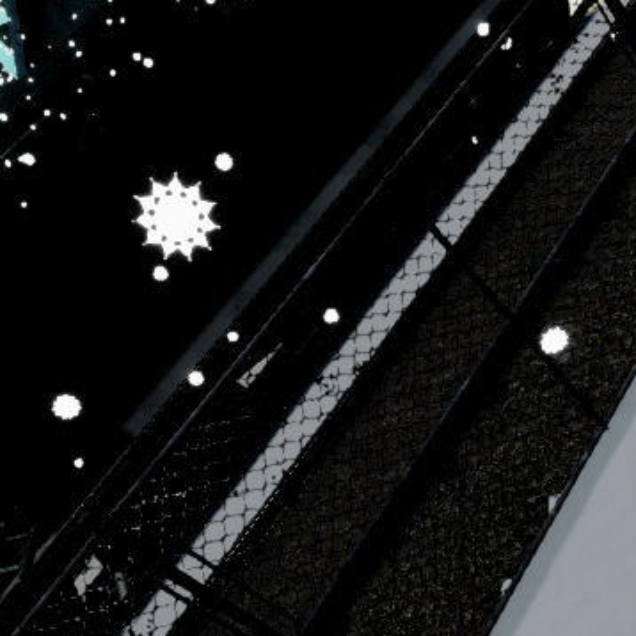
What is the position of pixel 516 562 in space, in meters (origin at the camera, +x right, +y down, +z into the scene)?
(1.22, 1.50, 3.21)

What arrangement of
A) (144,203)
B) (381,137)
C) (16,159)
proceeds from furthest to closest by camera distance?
(16,159) → (381,137) → (144,203)

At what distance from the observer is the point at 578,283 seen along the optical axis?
4763 millimetres

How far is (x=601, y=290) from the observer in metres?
4.49

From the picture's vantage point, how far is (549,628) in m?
2.80

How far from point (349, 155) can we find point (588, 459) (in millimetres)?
6585

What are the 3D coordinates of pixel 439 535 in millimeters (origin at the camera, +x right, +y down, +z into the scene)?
(864, 1543, 3773)

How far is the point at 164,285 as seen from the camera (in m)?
7.81

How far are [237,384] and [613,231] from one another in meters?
5.19

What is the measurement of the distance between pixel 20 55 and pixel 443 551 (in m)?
38.3

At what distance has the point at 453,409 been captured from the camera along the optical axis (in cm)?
295

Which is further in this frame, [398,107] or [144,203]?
[398,107]

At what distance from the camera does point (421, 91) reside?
947 cm

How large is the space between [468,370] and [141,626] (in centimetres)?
511

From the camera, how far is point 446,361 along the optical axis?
5.64m

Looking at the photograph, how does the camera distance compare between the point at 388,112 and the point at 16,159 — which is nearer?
the point at 388,112

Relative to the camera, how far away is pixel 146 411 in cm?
737

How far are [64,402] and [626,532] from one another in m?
3.64

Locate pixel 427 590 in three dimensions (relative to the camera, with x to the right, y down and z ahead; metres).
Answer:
(0.73, 1.82, 3.50)

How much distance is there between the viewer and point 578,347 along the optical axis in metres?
4.20

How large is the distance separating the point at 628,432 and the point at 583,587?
3.42 ft

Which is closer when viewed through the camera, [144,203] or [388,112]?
[144,203]

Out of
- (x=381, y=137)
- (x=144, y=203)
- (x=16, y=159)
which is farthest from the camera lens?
(x=16, y=159)
